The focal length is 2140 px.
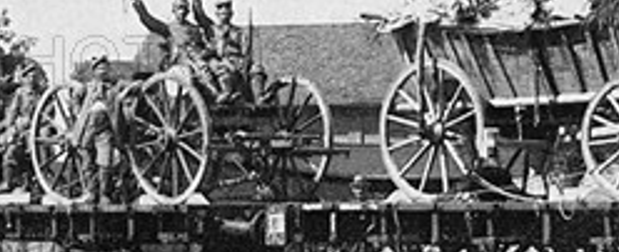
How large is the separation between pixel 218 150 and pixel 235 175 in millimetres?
746

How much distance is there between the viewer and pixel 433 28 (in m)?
17.6

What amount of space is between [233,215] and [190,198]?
44 cm

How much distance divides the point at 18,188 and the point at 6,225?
113cm

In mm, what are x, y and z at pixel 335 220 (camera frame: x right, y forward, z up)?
(223, 18290, -810)

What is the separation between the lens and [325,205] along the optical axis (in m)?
18.3

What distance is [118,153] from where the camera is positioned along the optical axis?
20.2 meters

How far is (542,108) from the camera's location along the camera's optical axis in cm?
1712

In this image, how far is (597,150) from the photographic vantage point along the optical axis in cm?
1712

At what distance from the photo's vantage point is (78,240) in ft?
68.3

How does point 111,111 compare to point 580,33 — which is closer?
point 580,33

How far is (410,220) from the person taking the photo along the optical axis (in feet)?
57.3

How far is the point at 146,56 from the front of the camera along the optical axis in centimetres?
2451

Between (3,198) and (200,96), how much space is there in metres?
3.28

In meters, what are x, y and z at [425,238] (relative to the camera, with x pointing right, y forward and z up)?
(0.94, 17.38, -0.91)

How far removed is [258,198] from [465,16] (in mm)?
3377

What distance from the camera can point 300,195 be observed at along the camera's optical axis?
66.3 ft

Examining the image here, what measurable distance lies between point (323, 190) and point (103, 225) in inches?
93.8

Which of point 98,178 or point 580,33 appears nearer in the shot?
point 580,33

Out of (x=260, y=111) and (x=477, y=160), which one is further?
(x=260, y=111)

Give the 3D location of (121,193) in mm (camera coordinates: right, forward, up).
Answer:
(-1781, 20157, -637)
